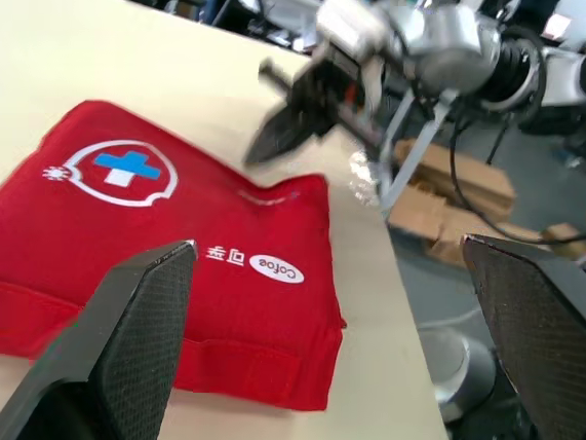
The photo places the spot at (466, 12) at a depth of 34 centimeters.
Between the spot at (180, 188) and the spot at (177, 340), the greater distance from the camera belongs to the spot at (180, 188).
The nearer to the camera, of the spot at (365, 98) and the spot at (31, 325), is the spot at (31, 325).
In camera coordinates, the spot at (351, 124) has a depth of 30 centimeters.
